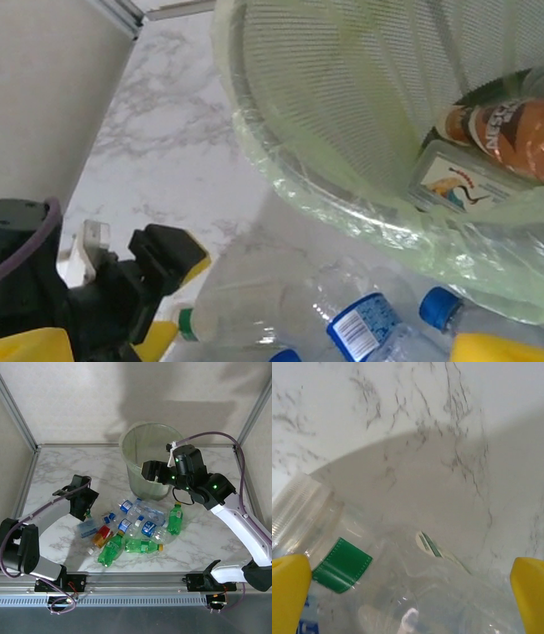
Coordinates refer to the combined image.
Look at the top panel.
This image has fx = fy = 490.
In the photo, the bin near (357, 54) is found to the right of the gripper.
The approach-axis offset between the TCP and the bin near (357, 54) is 28.2 cm.
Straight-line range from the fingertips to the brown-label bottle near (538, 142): 29.6 cm.
